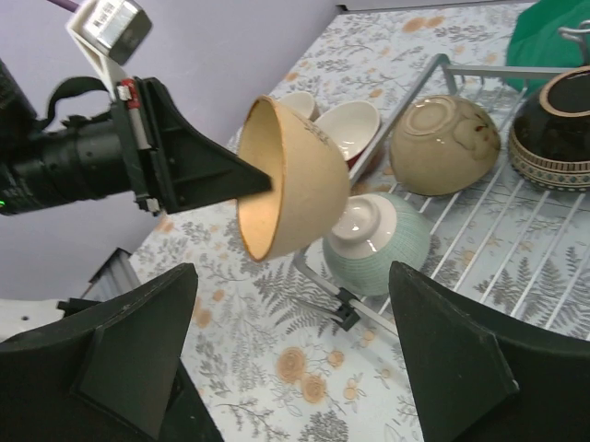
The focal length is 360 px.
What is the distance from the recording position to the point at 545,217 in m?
0.345

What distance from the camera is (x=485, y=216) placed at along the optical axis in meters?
0.378

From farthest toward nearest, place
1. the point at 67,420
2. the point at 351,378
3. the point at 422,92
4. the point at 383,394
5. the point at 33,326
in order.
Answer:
1. the point at 422,92
2. the point at 33,326
3. the point at 351,378
4. the point at 383,394
5. the point at 67,420

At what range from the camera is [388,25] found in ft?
2.200

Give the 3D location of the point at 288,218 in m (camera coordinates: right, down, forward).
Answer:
(-0.004, -0.004, 0.215)

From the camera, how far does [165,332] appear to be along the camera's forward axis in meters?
0.114

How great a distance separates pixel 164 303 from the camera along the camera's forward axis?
0.113 m

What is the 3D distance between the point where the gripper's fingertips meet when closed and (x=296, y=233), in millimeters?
78

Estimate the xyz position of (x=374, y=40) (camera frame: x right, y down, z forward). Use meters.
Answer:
(0.147, -0.342, 0.668)

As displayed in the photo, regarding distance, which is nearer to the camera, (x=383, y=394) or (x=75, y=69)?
(x=383, y=394)

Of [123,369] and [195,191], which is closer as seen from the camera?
[123,369]

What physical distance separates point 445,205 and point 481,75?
150 mm

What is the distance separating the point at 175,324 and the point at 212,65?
0.721 meters

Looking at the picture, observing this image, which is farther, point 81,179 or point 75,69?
point 75,69

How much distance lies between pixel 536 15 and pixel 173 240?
63.8cm

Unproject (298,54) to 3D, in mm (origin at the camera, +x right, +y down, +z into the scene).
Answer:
(7, -395, 835)

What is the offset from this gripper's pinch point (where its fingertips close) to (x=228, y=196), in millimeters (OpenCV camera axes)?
(-53, -42, 144)

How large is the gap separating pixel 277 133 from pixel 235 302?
0.981 ft

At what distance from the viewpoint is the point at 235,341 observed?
0.475m

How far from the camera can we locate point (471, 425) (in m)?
0.080

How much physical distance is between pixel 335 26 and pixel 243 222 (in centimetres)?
66.3

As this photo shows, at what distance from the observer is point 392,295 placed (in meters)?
0.144

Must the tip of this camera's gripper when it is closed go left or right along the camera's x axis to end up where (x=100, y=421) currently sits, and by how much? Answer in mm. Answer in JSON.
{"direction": "left", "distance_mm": 41}

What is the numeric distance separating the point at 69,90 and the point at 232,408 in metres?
0.366

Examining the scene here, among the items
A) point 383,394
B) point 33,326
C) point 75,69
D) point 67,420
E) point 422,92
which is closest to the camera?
point 67,420

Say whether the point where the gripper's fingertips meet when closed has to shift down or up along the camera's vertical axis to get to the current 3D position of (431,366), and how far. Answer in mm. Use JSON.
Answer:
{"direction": "down", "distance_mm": 21}

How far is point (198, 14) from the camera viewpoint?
68.6 centimetres
